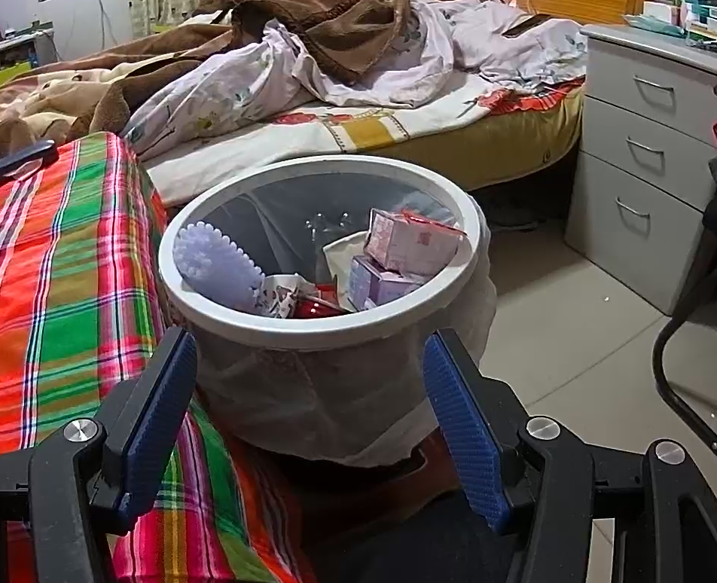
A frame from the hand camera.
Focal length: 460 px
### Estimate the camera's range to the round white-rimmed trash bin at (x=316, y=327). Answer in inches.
Depth: 10.0 inches.

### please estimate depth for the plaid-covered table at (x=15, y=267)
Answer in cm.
Looks like 31.9 centimetres.

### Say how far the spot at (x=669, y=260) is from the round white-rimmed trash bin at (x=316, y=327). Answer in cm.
approx 95.7 centimetres

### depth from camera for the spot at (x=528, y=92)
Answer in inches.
About 37.9 inches.

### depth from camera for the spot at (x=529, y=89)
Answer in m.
It's roughly 0.980 metres from the lens.

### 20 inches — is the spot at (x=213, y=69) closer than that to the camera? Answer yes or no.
no

